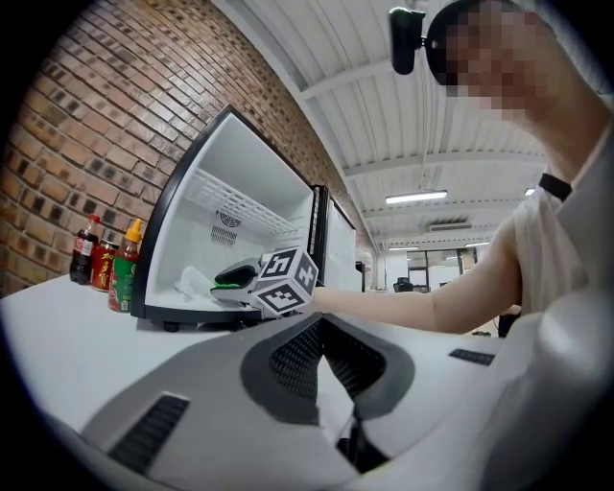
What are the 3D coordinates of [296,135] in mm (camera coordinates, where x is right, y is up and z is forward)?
(-171, 954, 1100)

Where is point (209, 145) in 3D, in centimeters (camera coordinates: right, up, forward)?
(-22.3, 20.5, 22.7)

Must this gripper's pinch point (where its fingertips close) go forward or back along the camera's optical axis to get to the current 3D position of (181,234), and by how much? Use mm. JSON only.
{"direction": "forward", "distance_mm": 199}

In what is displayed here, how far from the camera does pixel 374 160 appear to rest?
2.103 metres

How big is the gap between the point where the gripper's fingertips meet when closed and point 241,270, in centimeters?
21.9

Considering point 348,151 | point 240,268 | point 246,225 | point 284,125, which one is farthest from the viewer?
point 348,151

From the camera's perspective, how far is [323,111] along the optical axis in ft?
4.712

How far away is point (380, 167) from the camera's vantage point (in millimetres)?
2065

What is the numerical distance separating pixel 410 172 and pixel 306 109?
1940 mm

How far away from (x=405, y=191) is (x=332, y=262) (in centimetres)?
290.0

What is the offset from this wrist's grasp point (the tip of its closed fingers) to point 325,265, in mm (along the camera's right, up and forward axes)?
(23, -18, 356)

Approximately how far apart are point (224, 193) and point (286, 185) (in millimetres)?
228

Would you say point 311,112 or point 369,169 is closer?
point 311,112

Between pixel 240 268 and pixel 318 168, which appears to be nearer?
pixel 240 268

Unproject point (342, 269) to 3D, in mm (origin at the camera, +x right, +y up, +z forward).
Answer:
(111, -115, 614)

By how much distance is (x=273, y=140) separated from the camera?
84.7cm

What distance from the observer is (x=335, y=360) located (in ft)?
0.281

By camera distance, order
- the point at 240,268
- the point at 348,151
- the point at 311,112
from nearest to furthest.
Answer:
the point at 240,268, the point at 311,112, the point at 348,151

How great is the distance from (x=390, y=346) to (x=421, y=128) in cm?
245.5

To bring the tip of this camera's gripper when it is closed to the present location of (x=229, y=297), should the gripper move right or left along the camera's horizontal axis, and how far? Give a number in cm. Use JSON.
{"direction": "left", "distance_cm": 15.8}

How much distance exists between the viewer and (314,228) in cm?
49.1

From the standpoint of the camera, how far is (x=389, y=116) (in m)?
1.350

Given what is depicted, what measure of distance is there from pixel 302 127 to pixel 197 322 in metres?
1.625

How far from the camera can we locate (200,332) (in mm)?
194

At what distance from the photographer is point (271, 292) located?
18.1cm

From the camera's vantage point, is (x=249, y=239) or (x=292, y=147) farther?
(x=292, y=147)

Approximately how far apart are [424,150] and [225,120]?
2.458 m
